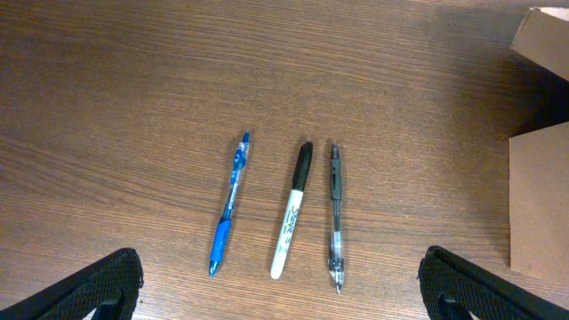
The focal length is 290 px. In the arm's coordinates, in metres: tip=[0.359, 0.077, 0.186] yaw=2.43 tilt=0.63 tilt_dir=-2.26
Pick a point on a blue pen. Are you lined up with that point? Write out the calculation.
Blue pen: pixel (240, 160)
Spot straight below the gripper: (286, 228)
Error right in the image ~ -0.047 m
Error up in the image ~ 0.065 m
Image right, in the arm's axes = (cos(yaw), sin(yaw)) = (cos(2.43), sin(2.43)) = (-0.757, 0.653)
Image up, in the arm's axes = (-sin(yaw), cos(yaw)) = (-0.653, -0.757)
Move = error right * image right + error up * image up = -0.047 * (-0.757, 0.653) + 0.065 * (-0.653, -0.757) = (-0.007, -0.080) m
Target = tip + move = (0.359, 0.077) + (-0.007, -0.080) = (0.352, -0.003) m
Length of the move = sqrt((-0.007)**2 + (-0.080)**2) = 0.080 m
Lined up (within 0.02 m)? 0.080 >= 0.02, so no
